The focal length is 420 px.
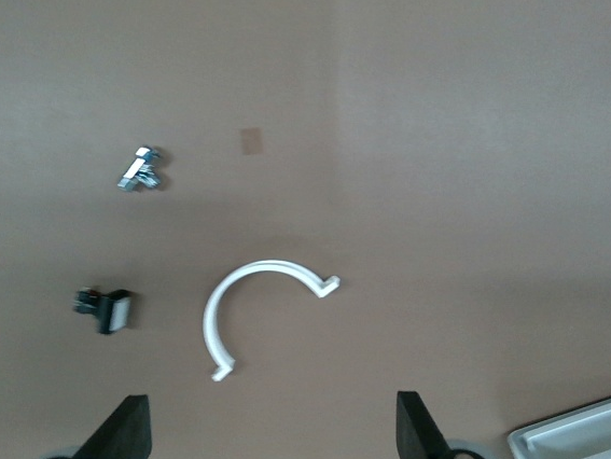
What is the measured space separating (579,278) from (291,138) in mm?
389

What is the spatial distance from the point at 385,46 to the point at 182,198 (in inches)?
11.33

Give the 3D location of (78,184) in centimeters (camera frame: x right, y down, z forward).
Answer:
(-27.2, -5.3, 49.6)

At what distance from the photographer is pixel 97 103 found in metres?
0.480

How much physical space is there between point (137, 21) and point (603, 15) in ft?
1.665

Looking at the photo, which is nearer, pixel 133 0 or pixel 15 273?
pixel 133 0

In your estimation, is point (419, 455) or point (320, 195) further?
point (320, 195)

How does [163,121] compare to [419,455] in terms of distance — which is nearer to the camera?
[419,455]

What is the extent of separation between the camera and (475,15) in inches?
18.10

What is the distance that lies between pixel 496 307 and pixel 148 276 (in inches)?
17.10

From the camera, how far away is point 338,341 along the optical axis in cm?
52.6

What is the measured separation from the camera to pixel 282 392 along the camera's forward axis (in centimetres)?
53.9

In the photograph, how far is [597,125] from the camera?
0.478 meters

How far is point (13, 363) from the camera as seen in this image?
53.6cm

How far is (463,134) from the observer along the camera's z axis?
1.578ft

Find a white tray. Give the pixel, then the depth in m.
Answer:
(579, 444), 0.522 m

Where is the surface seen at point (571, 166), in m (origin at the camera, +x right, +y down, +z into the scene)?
(0.309, -0.073, 0.486)

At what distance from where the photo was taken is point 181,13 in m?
0.462
